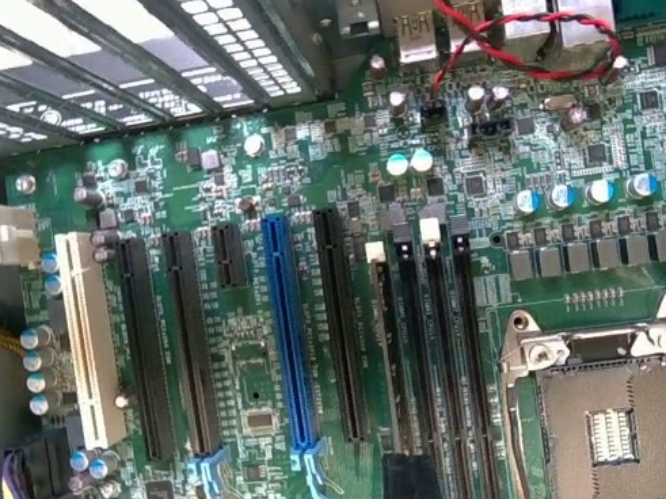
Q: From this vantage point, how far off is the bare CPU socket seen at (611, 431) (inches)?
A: about 7.6in
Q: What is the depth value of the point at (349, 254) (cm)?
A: about 21.0cm
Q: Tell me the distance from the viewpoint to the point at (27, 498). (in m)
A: about 0.191m
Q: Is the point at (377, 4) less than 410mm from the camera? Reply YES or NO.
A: YES
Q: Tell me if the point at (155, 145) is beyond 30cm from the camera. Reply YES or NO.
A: NO
